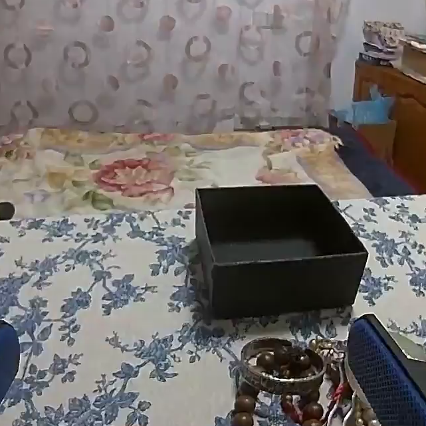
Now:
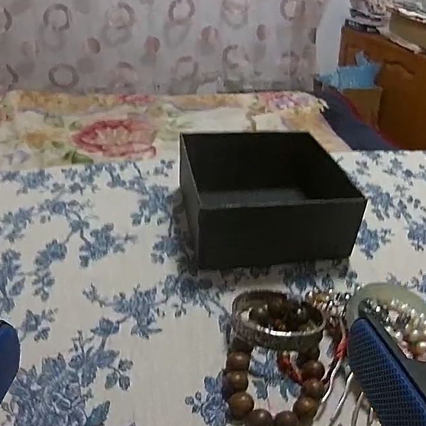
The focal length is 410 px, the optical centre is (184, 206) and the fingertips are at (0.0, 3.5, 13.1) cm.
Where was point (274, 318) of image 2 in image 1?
[279, 364]
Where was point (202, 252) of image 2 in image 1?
[215, 303]
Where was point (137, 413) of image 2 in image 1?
out of view
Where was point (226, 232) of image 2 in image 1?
[237, 285]
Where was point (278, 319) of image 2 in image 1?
[283, 365]
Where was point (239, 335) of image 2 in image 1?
[247, 380]
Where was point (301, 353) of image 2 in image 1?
[302, 396]
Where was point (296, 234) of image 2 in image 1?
[302, 286]
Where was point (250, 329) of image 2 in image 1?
[256, 376]
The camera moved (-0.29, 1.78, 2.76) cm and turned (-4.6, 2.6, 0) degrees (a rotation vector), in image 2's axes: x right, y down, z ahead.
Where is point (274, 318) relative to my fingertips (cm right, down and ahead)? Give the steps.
In image 1: (279, 364)
Lens distortion: too large to triangulate
Depth by eye ≈ 25.2 cm
Right of the camera ≈ 5.8 cm
Down from the camera ≈ 7.2 cm
From the fingertips = (right, down, depth) − fingertips = (5.8, 7.2, 25.2) − (0.0, 3.5, 13.1) = (5.8, 3.7, 12.1) cm
Would the fingertips close on that exact spot? no
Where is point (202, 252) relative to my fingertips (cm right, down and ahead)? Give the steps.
In image 1: (215, 303)
Lens distortion: too large to triangulate
Depth by eye ≈ 29.5 cm
Right of the camera = (x − centre x) × depth ÷ focal length = (202 − 184) × 29.5 ÷ 410 = 1.3 cm
Down from the camera = (y − centre y) × depth ÷ focal length = (252 − 206) × 29.5 ÷ 410 = 3.3 cm
From the fingertips = (right, down, depth) − fingertips = (1.3, 3.3, 29.5) − (0.0, 3.5, 13.1) = (1.3, -0.2, 16.4) cm
Would the fingertips close on that exact spot? no
